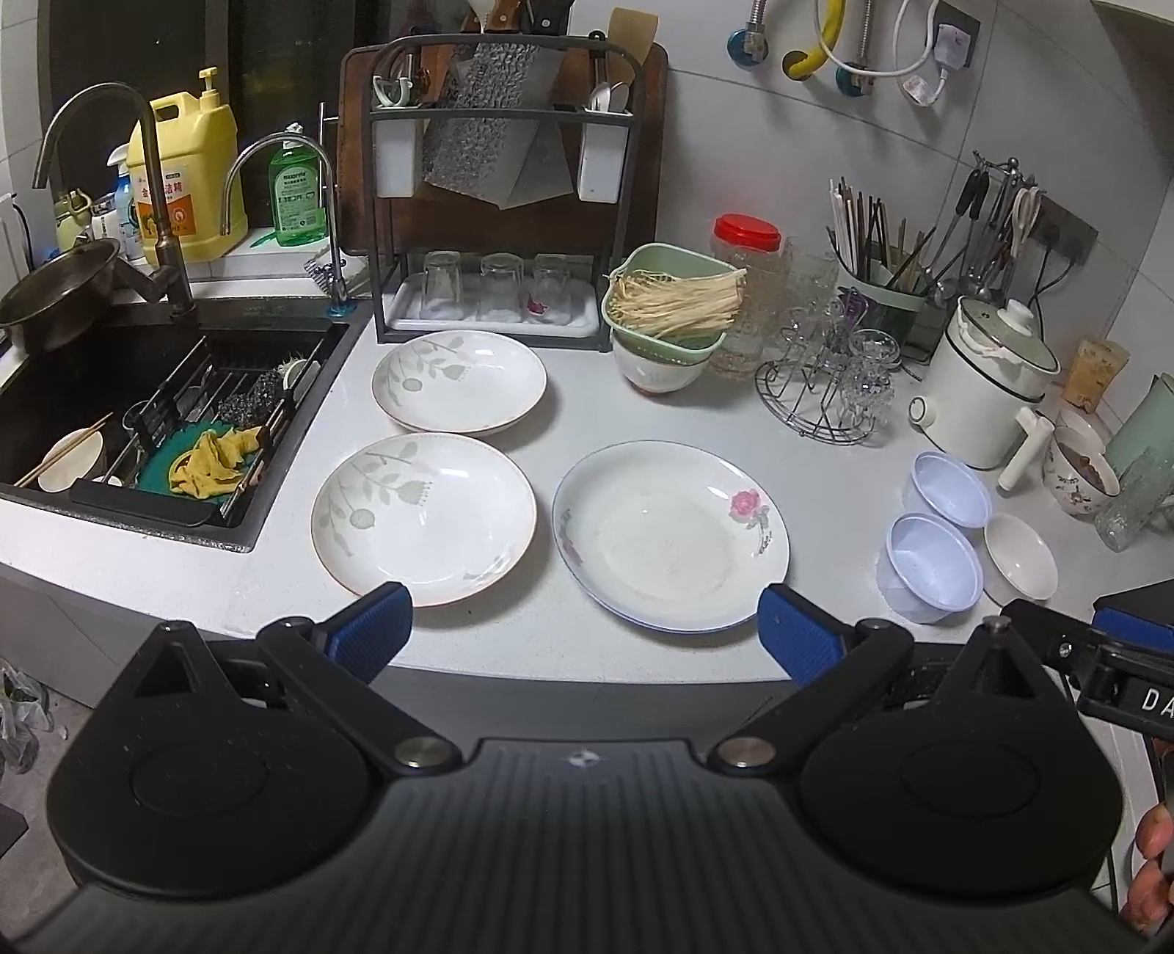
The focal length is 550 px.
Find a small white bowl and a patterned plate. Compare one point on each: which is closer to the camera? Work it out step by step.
Small white bowl: at (650, 376), depth ≈ 59.0 cm
Patterned plate: at (438, 514), depth ≈ 46.5 cm
Compare the depths: 46.5 < 59.0
Closer to the camera: patterned plate
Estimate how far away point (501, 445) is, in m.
0.55
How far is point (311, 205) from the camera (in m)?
0.73
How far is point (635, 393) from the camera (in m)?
0.63
